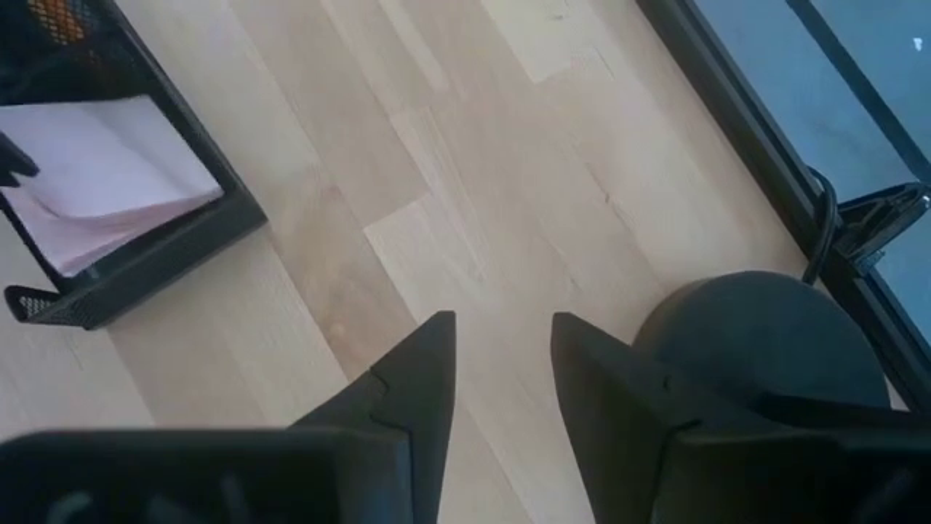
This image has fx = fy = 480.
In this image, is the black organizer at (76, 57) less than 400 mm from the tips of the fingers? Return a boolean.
True
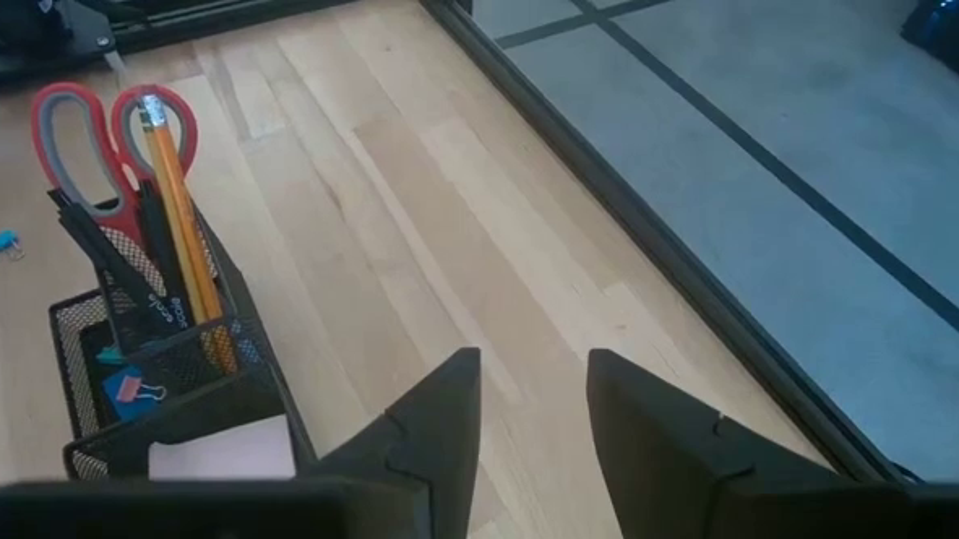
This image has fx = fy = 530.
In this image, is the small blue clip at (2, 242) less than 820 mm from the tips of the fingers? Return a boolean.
True
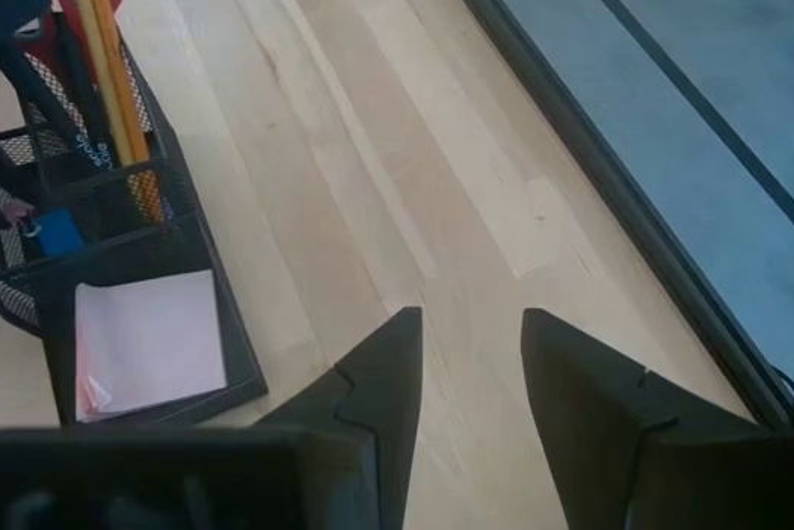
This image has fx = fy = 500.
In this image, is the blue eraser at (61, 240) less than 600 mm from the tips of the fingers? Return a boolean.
True
